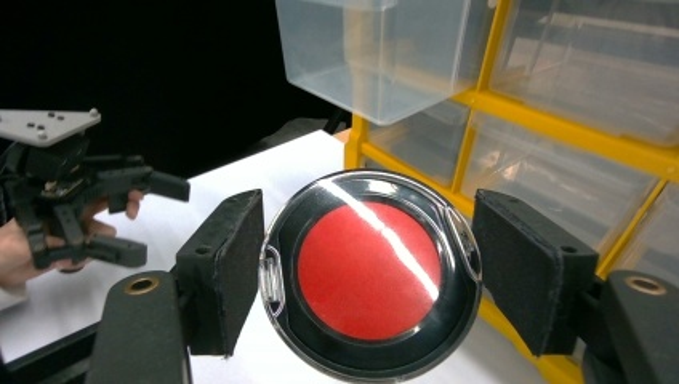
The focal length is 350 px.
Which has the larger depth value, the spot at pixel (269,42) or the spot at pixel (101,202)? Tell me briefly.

Farther: the spot at pixel (269,42)

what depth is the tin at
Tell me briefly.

It's about 8.2 centimeters away.

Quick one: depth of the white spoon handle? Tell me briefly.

I can't find the white spoon handle in this picture.

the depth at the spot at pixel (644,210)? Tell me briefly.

20.4 centimeters.

